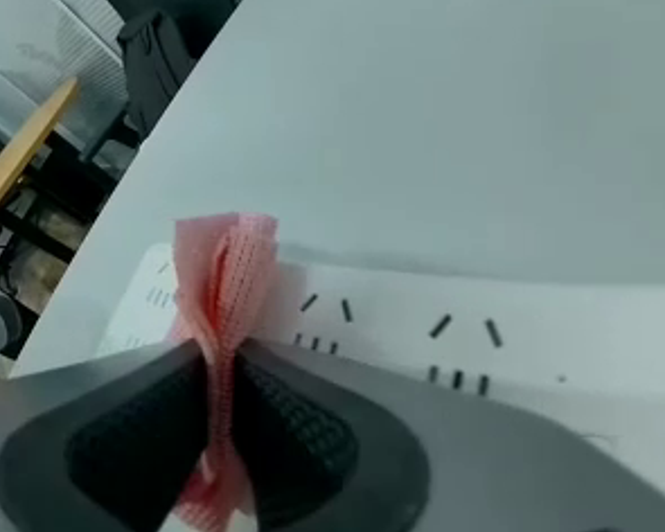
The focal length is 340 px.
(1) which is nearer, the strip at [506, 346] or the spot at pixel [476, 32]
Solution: strip at [506, 346]
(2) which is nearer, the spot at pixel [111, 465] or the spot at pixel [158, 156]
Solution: spot at pixel [111, 465]
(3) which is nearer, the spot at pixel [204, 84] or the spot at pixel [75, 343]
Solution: spot at pixel [75, 343]
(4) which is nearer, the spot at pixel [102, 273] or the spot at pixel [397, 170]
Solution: spot at pixel [397, 170]
